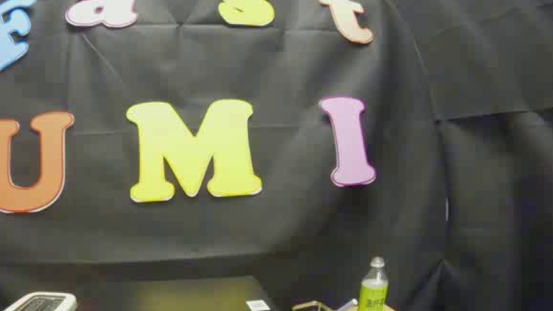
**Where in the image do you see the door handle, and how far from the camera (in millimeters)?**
I don't see the door handle anywhere in the frame.

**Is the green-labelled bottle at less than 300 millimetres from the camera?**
No

